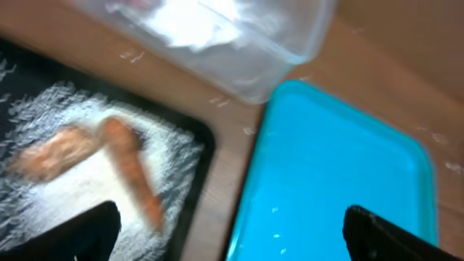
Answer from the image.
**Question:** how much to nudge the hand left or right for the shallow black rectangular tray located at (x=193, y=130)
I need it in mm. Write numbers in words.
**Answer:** left by forty-two millimetres

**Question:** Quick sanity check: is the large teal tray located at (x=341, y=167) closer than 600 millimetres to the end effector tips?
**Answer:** yes

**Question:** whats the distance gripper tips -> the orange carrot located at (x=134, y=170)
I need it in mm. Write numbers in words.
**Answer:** one hundred fifty-three millimetres

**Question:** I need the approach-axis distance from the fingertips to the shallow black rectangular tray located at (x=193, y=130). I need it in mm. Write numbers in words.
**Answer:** one hundred sixty-four millimetres

